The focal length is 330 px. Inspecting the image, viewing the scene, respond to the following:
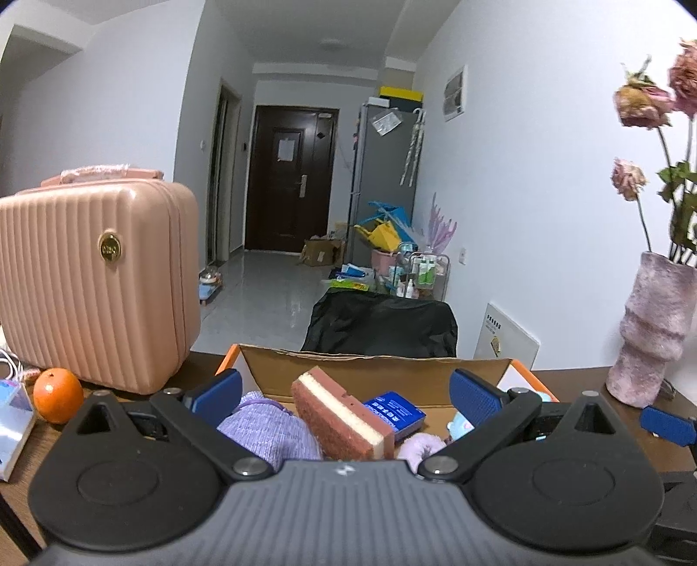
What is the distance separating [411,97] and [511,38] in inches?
66.79

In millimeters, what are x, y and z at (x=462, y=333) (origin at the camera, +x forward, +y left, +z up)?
(1627, -606, -219)

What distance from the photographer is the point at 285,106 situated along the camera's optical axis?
4026 mm

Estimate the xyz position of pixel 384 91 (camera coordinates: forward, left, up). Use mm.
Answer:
(2636, -350, 1881)

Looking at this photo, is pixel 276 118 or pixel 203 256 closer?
pixel 203 256

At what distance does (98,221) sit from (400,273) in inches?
77.13

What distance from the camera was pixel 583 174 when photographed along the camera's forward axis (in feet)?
2.506

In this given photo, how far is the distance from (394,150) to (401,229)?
0.827 metres

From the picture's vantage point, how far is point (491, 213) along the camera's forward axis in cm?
140.6

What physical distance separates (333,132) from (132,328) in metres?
4.544

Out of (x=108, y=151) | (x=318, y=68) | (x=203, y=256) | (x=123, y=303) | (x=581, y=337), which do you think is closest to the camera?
(x=123, y=303)

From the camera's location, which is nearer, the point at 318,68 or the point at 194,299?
the point at 194,299

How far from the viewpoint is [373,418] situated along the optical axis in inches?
9.38

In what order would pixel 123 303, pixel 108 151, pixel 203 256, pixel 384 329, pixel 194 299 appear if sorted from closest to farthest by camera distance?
pixel 123 303 < pixel 194 299 < pixel 384 329 < pixel 108 151 < pixel 203 256

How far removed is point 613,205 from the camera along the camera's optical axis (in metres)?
0.644

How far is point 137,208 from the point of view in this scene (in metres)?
0.243

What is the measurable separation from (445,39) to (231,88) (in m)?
2.341

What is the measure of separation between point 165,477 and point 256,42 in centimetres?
422.8

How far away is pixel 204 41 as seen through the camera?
1998 millimetres

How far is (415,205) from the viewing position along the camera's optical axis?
276.6 cm

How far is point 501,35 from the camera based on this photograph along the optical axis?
112.9 cm

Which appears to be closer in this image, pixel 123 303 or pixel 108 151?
pixel 123 303

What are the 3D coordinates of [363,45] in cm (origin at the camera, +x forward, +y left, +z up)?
(293.6, -19.2, 281.0)
